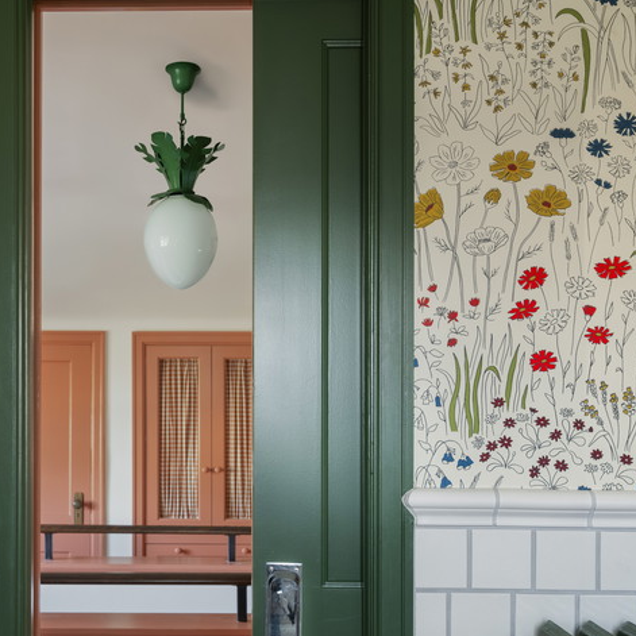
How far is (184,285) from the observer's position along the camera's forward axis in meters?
2.82

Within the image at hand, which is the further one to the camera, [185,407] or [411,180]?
[185,407]

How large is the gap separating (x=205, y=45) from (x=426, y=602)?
6.85 feet

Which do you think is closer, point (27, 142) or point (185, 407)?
point (27, 142)

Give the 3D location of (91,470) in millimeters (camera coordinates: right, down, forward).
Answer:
(-1484, 999, 6565)

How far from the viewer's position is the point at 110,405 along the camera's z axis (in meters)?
6.53

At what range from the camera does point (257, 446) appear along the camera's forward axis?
6.36ft

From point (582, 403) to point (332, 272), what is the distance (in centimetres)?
51

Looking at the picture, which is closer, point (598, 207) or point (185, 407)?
point (598, 207)

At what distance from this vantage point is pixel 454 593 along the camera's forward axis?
1883 mm

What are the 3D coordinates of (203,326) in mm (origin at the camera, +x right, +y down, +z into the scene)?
(-736, 55, 6509)

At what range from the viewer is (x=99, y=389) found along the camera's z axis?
650 cm

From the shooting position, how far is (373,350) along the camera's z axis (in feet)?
6.30

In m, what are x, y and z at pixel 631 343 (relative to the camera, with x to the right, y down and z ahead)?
(0.56, 0.05, 1.95)

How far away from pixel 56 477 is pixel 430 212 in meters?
5.17

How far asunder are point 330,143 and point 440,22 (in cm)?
29

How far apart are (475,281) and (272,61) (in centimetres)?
57

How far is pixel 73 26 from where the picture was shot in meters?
3.10

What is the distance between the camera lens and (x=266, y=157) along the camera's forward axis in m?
1.99

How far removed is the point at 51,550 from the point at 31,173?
4.75 metres

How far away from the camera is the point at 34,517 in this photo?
189cm
